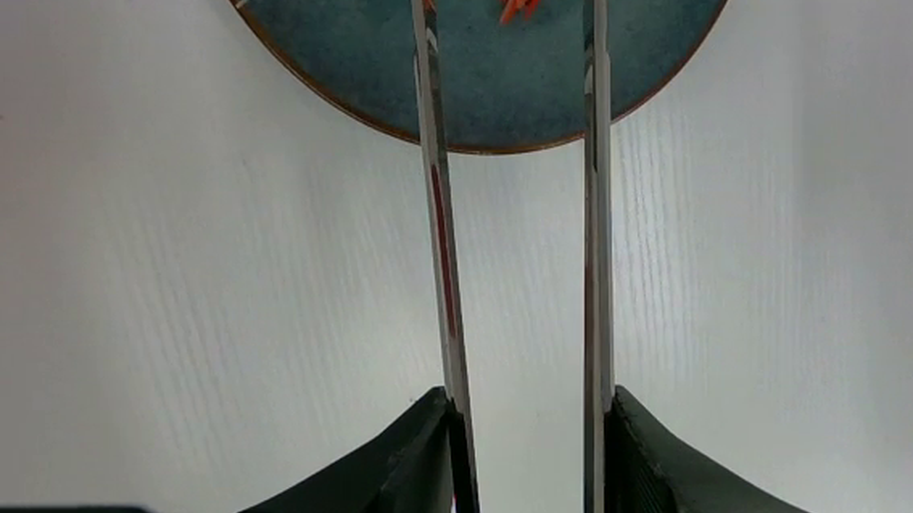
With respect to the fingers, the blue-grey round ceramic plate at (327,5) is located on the left.
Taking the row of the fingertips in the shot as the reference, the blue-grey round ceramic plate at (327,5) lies above it.
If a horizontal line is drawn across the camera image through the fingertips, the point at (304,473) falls below it.
